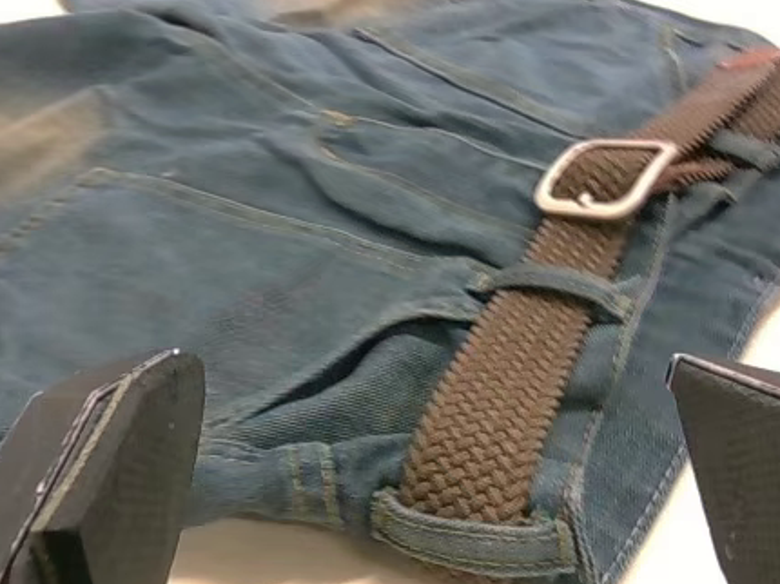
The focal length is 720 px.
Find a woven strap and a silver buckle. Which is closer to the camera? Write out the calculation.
Woven strap: at (474, 456), depth ≈ 18.8 cm
Silver buckle: at (583, 207), depth ≈ 26.6 cm
Comparison: 18.8 < 26.6
Answer: woven strap
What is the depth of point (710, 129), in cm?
29.5
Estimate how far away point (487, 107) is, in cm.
35.8
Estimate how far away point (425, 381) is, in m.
0.23
